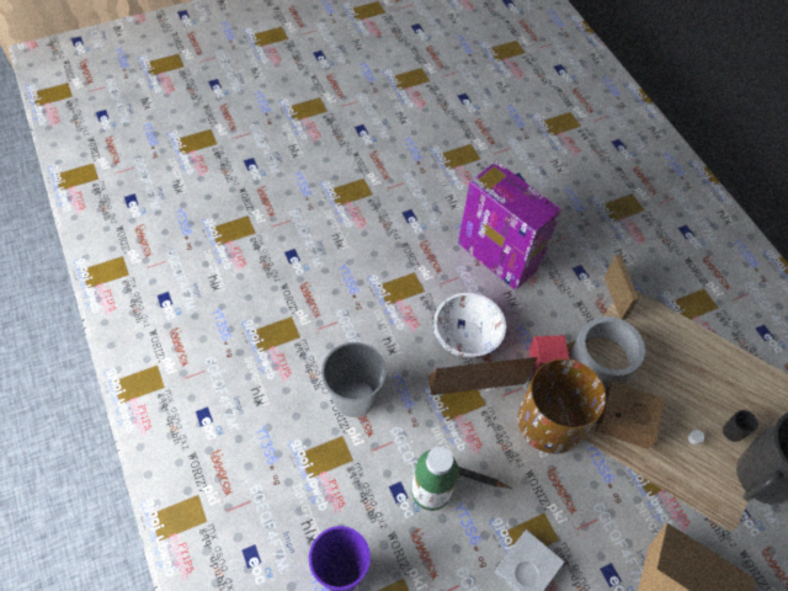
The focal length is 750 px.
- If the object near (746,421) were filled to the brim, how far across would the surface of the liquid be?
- roughly 2.8 centimeters
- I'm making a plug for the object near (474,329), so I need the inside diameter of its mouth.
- roughly 9.6 centimeters
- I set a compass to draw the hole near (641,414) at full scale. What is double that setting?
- roughly 3.1 centimeters
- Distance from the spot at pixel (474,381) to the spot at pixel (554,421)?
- roughly 12.4 centimeters
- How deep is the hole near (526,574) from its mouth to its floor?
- roughly 0.4 centimeters
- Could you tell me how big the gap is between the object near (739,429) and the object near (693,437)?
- roughly 3.3 centimeters
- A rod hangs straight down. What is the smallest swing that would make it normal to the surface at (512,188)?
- roughly 0°
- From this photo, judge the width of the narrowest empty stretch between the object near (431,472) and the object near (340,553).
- roughly 9.4 centimeters
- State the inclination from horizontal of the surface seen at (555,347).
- roughly 0°
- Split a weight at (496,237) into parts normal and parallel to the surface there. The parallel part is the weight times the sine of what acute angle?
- roughly 90°
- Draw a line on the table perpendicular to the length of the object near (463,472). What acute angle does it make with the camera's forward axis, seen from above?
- roughly 18°
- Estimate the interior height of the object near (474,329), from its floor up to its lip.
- roughly 3.4 centimeters
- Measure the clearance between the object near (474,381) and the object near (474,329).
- roughly 1.5 centimeters
